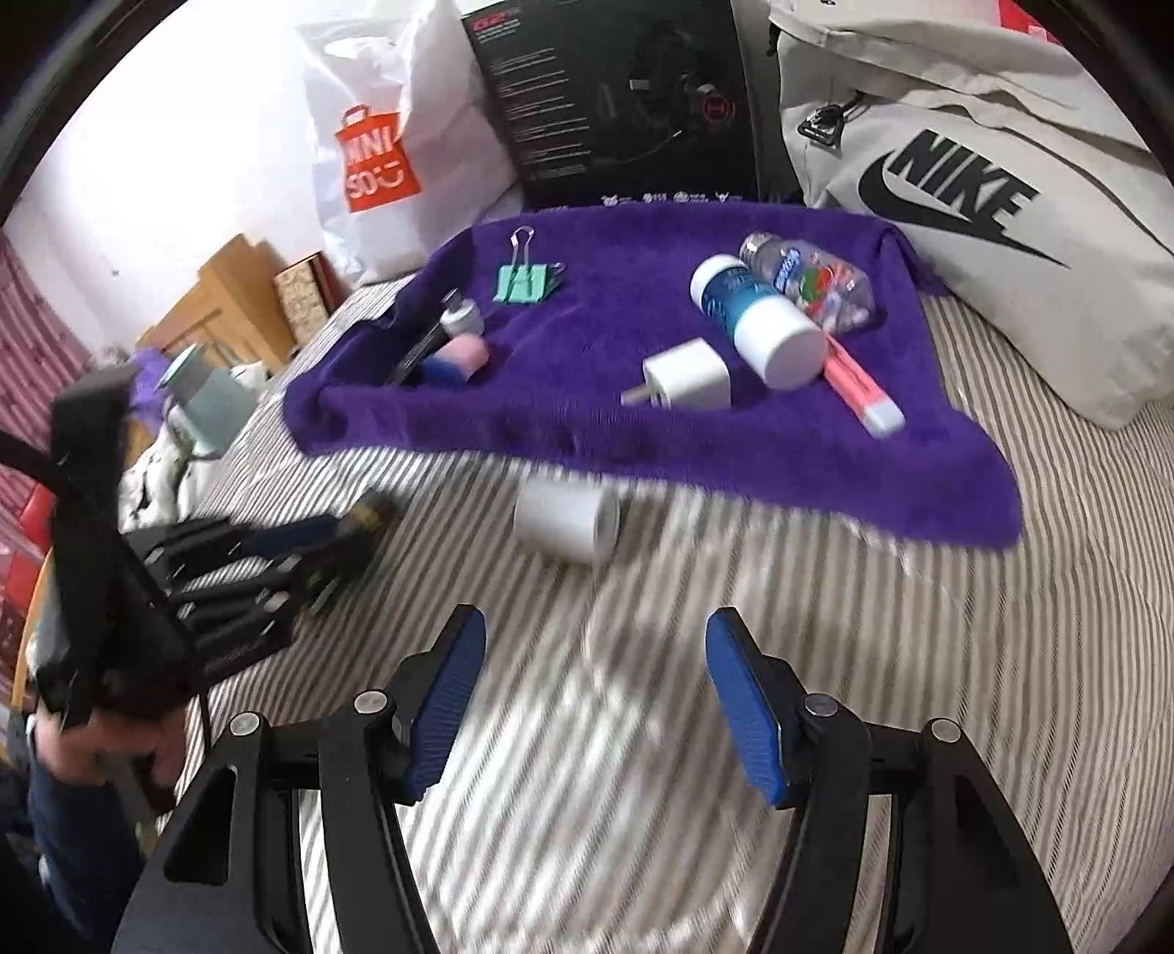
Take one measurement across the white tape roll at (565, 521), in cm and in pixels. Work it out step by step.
Actual size ≈ 2.9 cm
Edge pixels: (560, 559), (573, 481)
Size in the image = sqrt((573 - 560)^2 + (559 - 481)^2) = 79 px
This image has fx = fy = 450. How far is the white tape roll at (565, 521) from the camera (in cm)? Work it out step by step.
Depth = focal length * actual size / size in the image = 450 * 2.9 / 79 = 16.5 cm
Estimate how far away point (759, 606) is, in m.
0.144
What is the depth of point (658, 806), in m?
0.116
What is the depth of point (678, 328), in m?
0.227
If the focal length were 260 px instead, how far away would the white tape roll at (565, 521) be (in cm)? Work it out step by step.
Depth = focal length * actual size / size in the image = 260 * 2.9 / 79 = 9.5 cm
